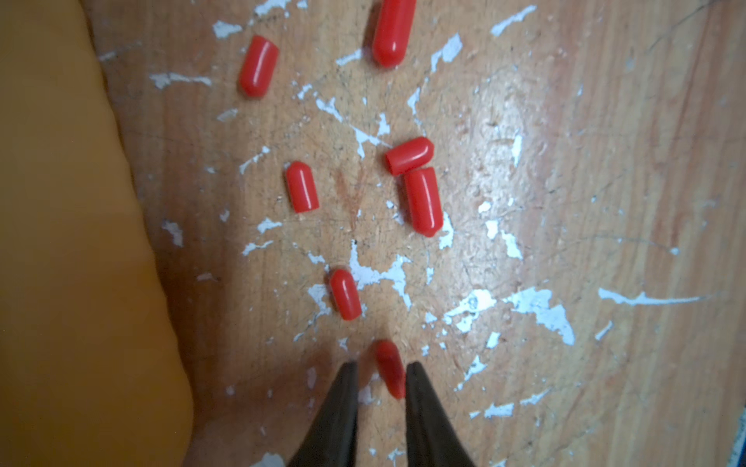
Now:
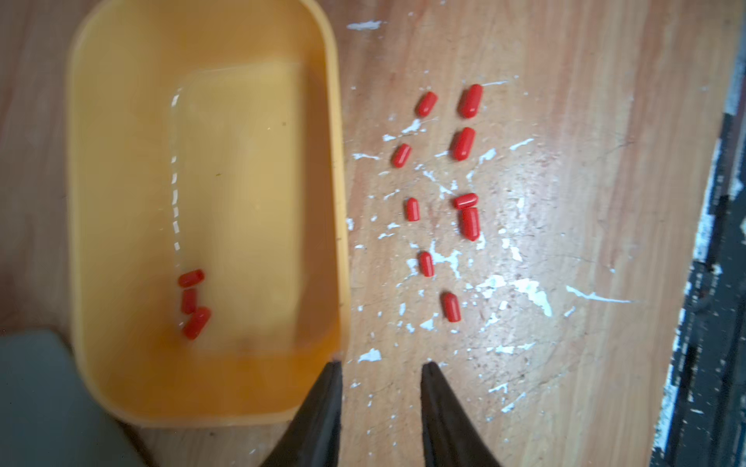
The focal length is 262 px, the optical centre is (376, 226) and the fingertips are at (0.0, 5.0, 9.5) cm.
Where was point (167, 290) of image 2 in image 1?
out of view
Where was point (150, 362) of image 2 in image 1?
out of view
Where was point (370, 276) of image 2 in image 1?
[237, 329]
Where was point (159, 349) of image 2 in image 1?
out of view
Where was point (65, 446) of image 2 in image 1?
out of view
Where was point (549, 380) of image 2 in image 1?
[572, 441]
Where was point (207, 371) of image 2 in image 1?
out of view
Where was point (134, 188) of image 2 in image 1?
out of view
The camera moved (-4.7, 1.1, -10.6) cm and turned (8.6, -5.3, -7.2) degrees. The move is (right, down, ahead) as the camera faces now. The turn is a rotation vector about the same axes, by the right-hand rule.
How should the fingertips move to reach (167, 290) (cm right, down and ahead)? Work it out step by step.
In image 1: out of view, so can't triangulate
Estimated depth ~ 20.8 cm
Right of the camera ~ -16.7 cm
Down from the camera ~ 4.8 cm
Offset = (right, down, depth) - fingertips = (-16.7, 4.8, 20.8) - (0.0, 5.0, 9.5) = (-16.7, -0.2, 11.3) cm
Would the fingertips close on that exact spot? no
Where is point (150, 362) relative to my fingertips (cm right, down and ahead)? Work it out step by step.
In image 1: out of view, so can't triangulate
Estimated depth ~ 18.6 cm
Right of the camera ~ -16.1 cm
Down from the camera ~ 9.0 cm
Offset = (right, down, depth) - fingertips = (-16.1, 9.0, 18.6) - (0.0, 5.0, 9.5) = (-16.1, 4.0, 9.1) cm
Would the fingertips close on that exact spot? no
